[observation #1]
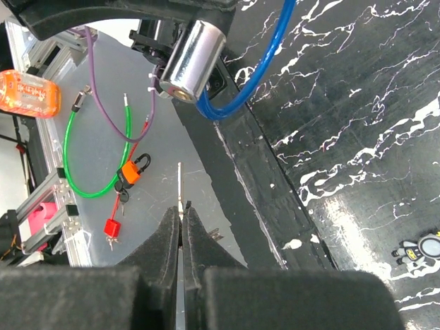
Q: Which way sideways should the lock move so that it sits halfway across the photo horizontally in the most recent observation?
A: right
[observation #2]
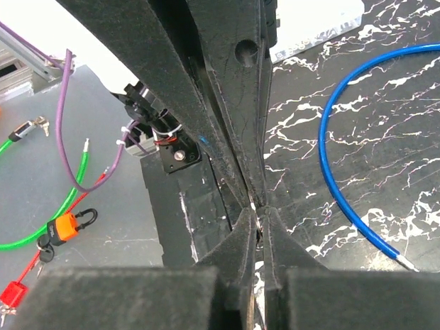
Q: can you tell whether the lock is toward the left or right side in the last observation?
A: left
